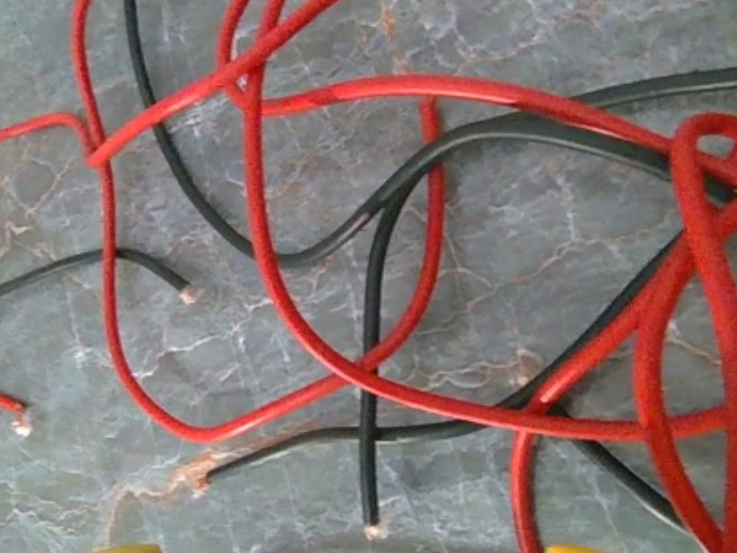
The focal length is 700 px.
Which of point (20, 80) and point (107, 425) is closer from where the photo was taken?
point (107, 425)

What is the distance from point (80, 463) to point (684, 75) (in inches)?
7.12

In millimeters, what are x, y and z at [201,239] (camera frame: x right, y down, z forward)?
(-42, -9, 175)

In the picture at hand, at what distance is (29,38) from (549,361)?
18.9cm

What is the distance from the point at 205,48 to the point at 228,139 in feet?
0.083

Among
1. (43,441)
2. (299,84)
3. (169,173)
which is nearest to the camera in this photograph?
(299,84)

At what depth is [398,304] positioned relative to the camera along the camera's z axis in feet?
0.472

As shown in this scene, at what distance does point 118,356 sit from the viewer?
176mm

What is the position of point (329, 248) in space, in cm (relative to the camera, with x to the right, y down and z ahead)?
(-0.8, -0.5, 13.6)

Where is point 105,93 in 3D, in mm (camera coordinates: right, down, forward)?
(-74, -52, 197)

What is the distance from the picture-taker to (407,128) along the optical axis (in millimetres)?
145

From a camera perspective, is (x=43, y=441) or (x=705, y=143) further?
(x=43, y=441)

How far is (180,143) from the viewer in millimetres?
180

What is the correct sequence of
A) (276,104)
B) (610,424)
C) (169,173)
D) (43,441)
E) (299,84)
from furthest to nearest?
(43,441)
(169,173)
(299,84)
(276,104)
(610,424)

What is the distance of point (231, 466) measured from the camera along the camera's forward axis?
162mm

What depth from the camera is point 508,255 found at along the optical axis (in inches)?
5.19

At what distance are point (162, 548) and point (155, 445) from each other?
27 millimetres

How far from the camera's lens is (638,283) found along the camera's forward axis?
11.5 centimetres

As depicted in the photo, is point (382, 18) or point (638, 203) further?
point (382, 18)

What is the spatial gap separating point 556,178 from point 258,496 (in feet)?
0.323

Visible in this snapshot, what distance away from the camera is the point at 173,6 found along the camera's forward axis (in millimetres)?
183

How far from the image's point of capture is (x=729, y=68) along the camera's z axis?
0.374 feet
